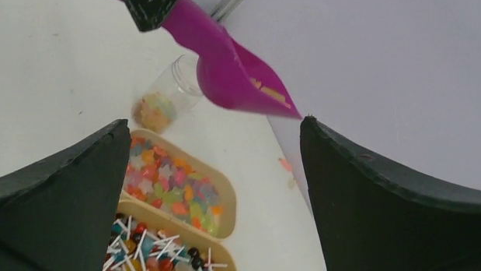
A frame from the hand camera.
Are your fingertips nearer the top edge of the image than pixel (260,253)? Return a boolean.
true
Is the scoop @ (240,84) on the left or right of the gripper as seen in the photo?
right
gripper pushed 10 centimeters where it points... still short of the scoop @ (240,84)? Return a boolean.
false
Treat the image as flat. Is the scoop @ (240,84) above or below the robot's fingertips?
above
